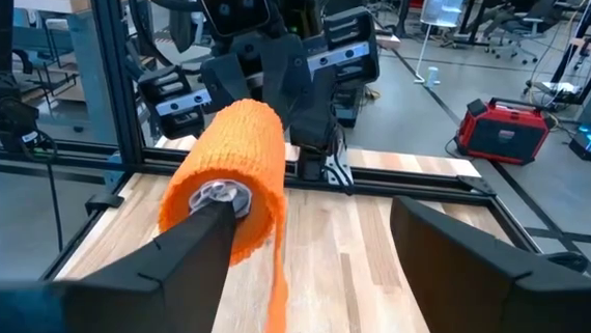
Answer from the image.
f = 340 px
[INFO] depth at pixel 78,168: 68 cm
[INFO] depth to pixel 545,22: 451 cm
[INFO] pixel 21,201 distance to camera: 164 cm
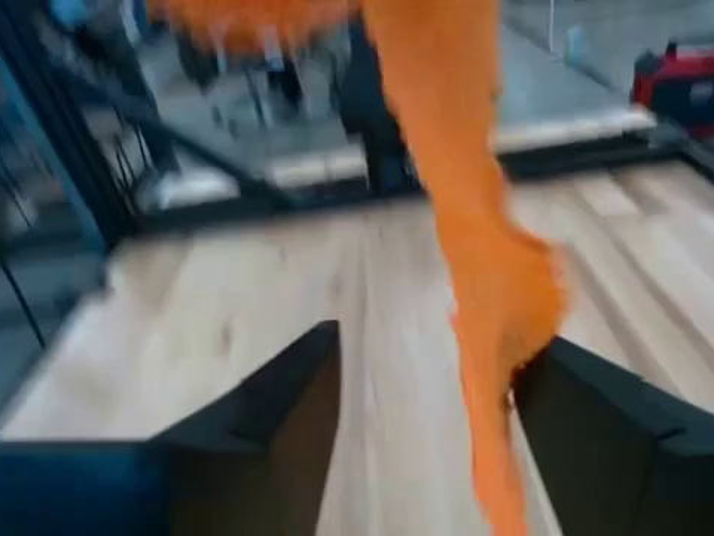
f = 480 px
[INFO] depth at pixel 415,358: 40 cm
[INFO] depth to pixel 310,204: 62 cm
[INFO] pixel 680,209 distance to camera: 50 cm
